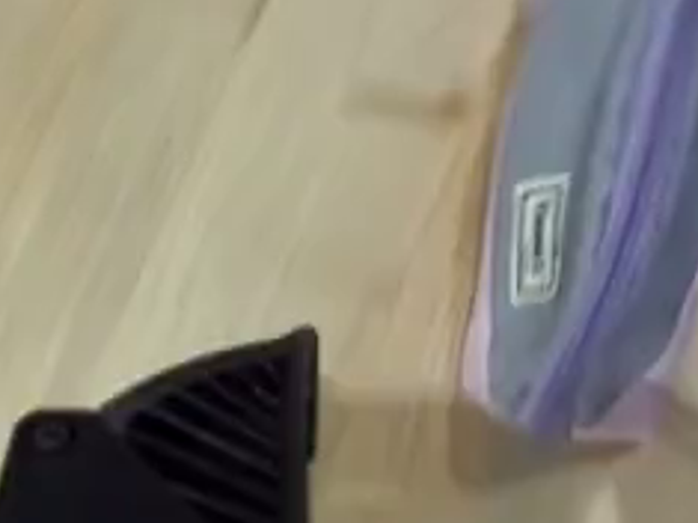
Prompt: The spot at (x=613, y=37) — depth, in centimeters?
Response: Around 34.0cm

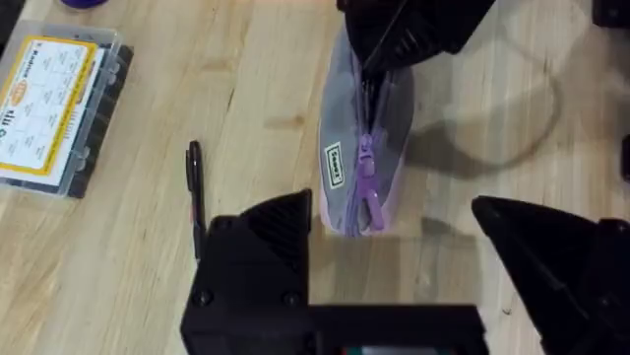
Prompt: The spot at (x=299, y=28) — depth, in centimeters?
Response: Around 43.0cm

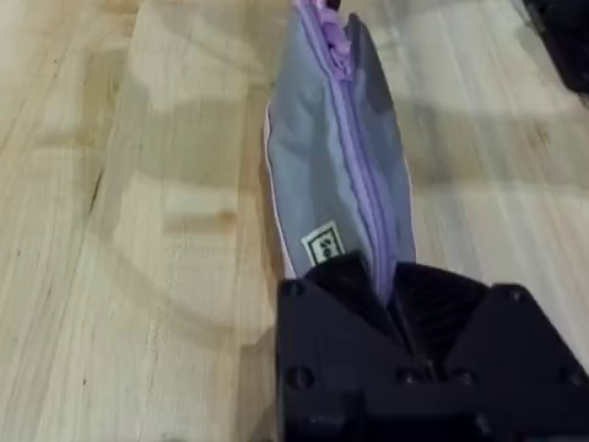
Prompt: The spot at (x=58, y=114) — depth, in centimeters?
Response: Around 30.4cm

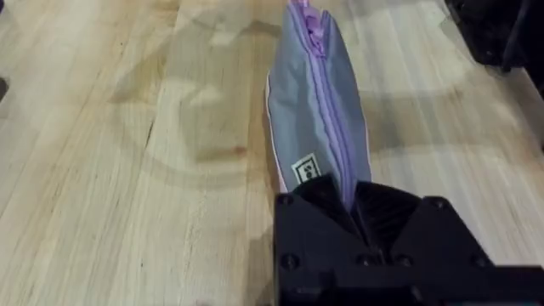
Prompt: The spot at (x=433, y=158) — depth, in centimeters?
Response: Around 31.0cm

